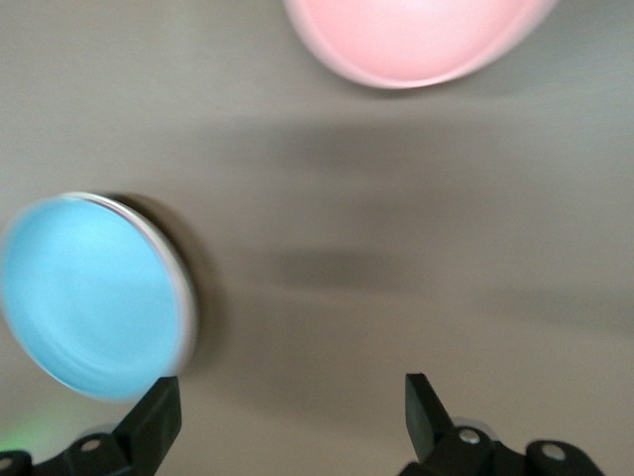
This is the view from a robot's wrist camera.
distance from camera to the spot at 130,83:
327 mm
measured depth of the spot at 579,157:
228 mm
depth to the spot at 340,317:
316 mm
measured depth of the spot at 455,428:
109 mm
